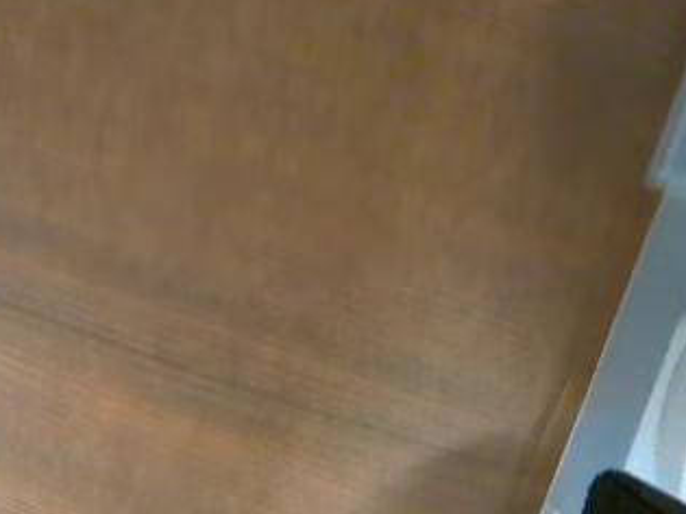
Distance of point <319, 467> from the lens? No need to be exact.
25 cm.
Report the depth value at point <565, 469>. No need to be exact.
26 cm.
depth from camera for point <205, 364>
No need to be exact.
24 cm.
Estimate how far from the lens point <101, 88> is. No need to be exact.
23 cm.
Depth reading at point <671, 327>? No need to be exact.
26 cm.
